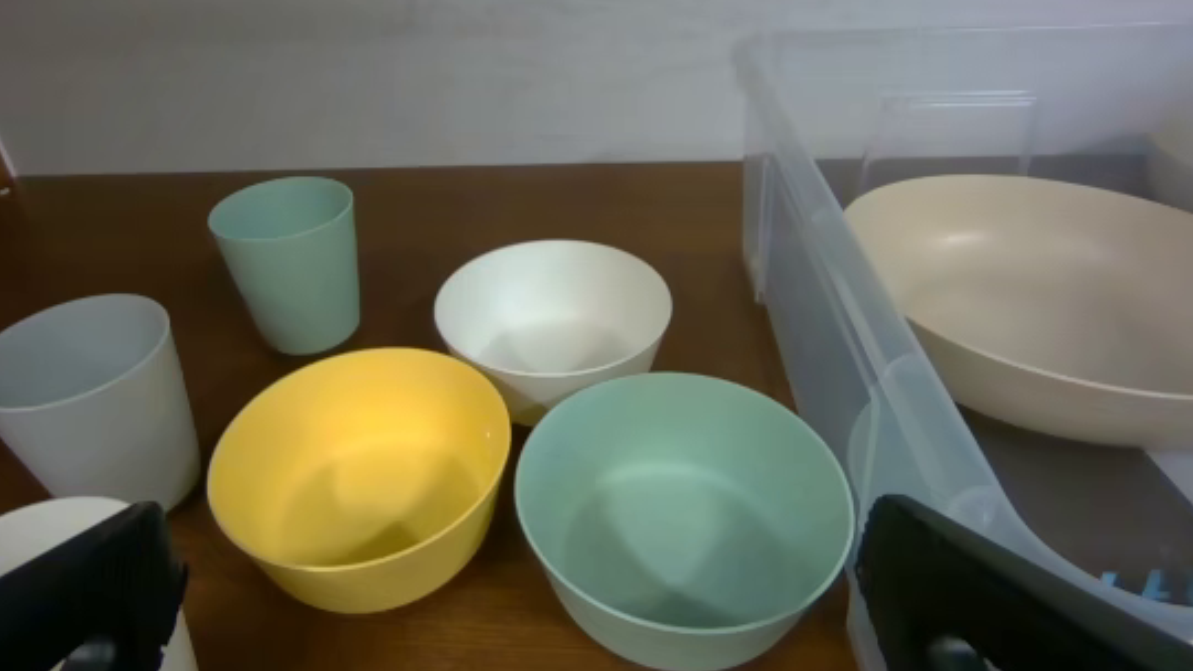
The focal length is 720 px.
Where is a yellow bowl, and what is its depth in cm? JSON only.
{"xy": [360, 469], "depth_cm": 31.1}
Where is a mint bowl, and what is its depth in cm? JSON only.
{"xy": [684, 515], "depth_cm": 30.1}
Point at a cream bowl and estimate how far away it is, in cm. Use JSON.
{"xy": [1055, 305], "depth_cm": 40.8}
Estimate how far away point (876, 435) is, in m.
0.219
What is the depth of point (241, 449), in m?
0.269
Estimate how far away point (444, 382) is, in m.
0.297
